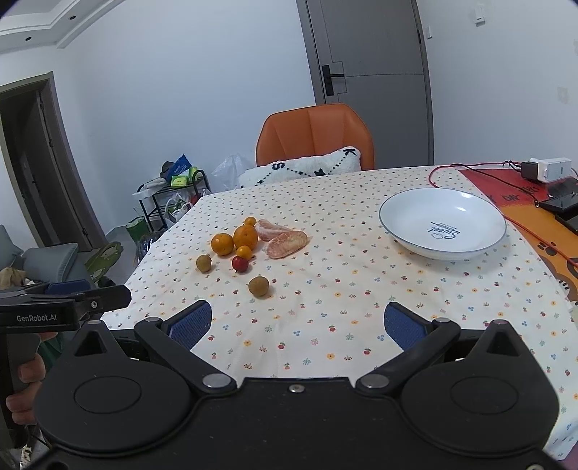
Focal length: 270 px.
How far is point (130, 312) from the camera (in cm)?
35.0
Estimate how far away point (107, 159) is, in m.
2.114
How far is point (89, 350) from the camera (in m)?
0.063
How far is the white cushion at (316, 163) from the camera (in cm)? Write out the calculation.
Real size ≈ 46.0 cm
Endpoints: (241, 174), (359, 158)
Size in the image = √((359 - 241)² + (174 - 158)²) = 119 px
Distance = focal length · real size / size in the image = 270 · 46.0 / 119 = 104.4 cm
